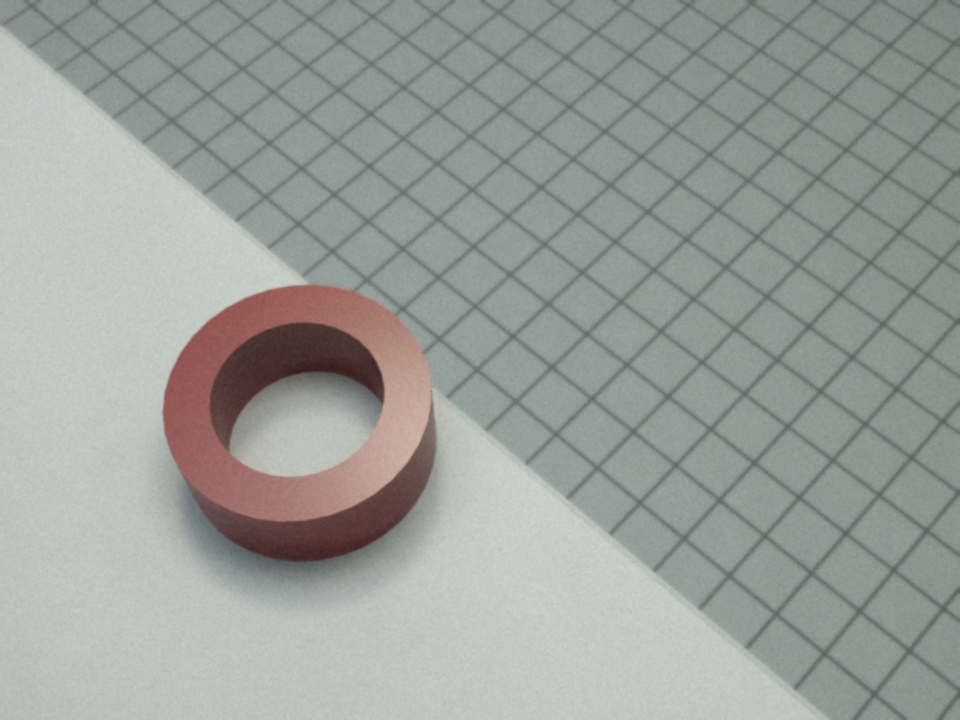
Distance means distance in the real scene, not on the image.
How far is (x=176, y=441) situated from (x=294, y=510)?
26 millimetres

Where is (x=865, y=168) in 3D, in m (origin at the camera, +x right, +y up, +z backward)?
(0.388, 0.193, -1.309)

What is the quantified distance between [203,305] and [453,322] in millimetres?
959

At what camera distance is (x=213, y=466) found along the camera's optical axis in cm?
23.1

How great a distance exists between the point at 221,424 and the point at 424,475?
0.04 meters

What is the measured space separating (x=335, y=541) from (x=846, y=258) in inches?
43.13

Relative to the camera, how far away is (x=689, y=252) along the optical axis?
1.26 meters

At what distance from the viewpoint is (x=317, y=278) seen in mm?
1258

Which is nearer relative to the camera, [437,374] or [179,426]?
[179,426]

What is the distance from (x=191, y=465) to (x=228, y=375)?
0.02 metres

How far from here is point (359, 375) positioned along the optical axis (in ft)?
0.84

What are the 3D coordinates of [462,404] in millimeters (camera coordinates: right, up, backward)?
(-16, -41, -1185)

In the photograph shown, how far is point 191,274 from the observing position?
0.901ft

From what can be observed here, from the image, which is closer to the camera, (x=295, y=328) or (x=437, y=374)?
(x=295, y=328)

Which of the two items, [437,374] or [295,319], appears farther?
[437,374]

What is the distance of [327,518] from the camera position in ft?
0.74

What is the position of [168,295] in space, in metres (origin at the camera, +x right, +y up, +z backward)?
(-0.065, 0.013, -0.272)

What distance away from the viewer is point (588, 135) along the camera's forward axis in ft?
4.39

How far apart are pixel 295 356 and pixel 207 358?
0.02 m

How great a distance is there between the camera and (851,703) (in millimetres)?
1041

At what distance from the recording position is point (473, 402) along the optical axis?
118.6 cm
